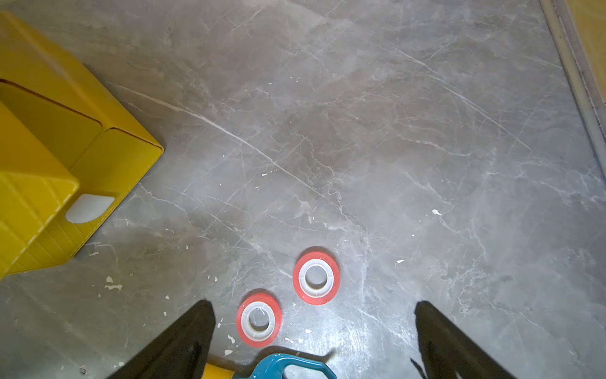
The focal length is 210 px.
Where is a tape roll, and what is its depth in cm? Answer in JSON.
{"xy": [316, 296], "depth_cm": 24.1}
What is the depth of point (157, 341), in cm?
6.9
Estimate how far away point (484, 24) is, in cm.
26.7
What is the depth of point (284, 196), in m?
0.262
